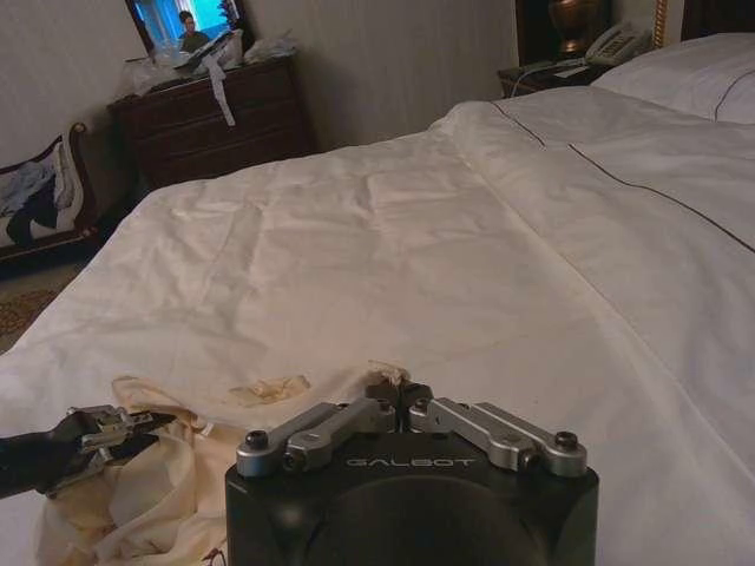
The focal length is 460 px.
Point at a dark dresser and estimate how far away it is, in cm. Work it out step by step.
Pixel: (177, 132)
Opposite edges: (129, 147), (302, 103)
Apparent span = √((302 - 129)² + (147 - 103)²) = 179 px
True span ≈ 114.4 cm
Distance = focal length · true span / apparent span = 460 · 114.4 / 179 = 294.0 cm
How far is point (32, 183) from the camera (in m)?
3.172
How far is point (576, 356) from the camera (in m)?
0.536
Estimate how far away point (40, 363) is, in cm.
79.9
